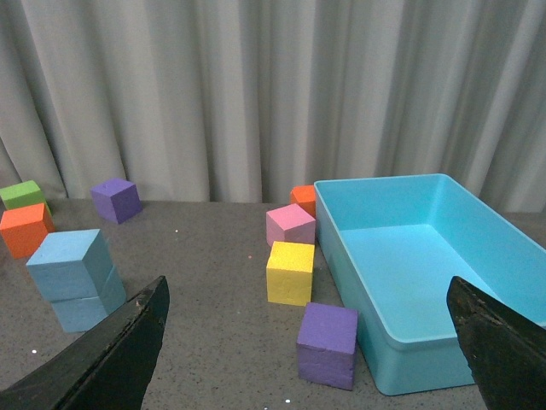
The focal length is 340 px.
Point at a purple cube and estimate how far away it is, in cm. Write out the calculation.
Pixel: (327, 343)
Edge pixels: (323, 384), (329, 305)
Apparent size = sqrt((329 - 323)^2 + (384 - 305)^2) = 79 px
Actual size ≈ 8.3 cm
Depth = focal length * actual size / apparent size = 340 * 8.3 / 79 = 35.7 cm
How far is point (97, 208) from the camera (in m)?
0.659
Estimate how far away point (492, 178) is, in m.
0.700
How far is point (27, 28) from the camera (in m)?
0.575
